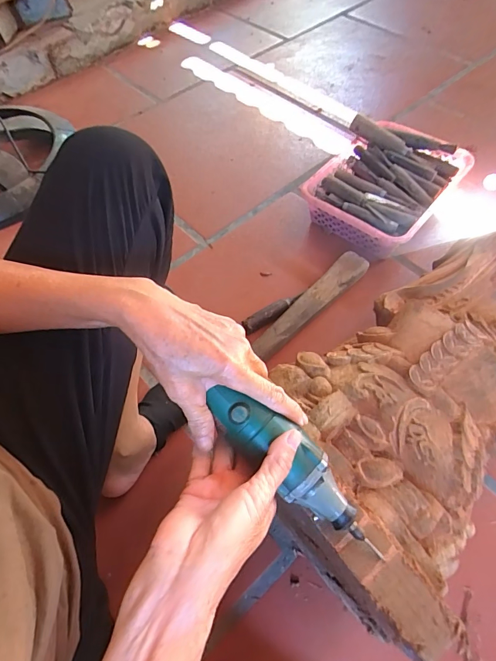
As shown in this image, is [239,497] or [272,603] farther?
[272,603]

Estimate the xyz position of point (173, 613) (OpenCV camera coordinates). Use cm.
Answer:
(-4.3, 16.3, 21.9)

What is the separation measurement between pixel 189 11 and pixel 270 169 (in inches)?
36.19

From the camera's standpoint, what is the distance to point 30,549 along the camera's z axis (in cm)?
25.5

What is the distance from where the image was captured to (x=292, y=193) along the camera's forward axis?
0.867 metres

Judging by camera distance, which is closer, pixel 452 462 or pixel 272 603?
pixel 452 462

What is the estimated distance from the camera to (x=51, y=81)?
3.885ft

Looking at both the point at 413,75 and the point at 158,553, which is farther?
the point at 413,75

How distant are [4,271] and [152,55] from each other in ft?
4.189

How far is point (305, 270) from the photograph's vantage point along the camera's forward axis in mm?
765

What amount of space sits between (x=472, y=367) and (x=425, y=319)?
7.9 centimetres

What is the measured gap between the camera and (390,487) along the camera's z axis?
0.357 metres

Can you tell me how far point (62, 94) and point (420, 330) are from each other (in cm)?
128.3

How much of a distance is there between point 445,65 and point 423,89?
0.462 ft

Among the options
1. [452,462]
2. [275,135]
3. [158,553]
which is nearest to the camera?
[158,553]

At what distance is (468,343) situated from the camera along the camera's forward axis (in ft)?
1.415

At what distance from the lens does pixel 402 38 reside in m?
1.225

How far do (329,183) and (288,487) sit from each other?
2.170 feet

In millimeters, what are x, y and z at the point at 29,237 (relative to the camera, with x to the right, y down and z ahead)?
(-198, -84, 344)

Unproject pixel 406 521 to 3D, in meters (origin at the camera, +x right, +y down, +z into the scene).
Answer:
(0.143, 0.173, 0.344)

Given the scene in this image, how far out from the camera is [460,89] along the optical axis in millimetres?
1069

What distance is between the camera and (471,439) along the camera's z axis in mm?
398

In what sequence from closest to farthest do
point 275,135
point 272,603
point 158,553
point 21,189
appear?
point 158,553
point 272,603
point 21,189
point 275,135
